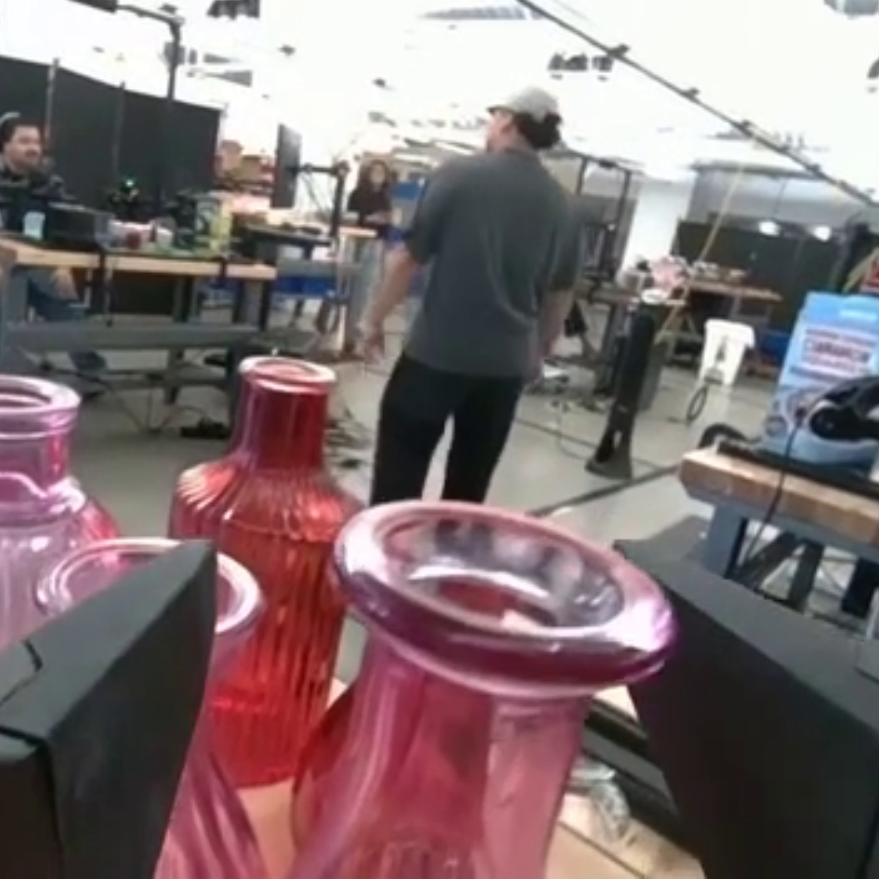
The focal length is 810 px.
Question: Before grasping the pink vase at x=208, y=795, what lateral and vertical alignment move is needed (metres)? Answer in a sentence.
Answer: To center the pink vase at x=208, y=795 on the tool axis, the gripper moves 0.033 meters left and 0.044 meters down.

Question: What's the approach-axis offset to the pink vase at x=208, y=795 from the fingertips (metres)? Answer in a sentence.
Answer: The forward offset of the pink vase at x=208, y=795 from the gripper's fingertips along the tool axis is 0.006 meters.

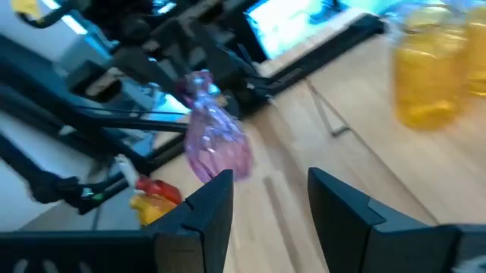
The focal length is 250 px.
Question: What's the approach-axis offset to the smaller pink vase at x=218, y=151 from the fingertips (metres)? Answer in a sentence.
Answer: The forward offset of the smaller pink vase from the gripper's fingertips along the tool axis is 0.118 meters.

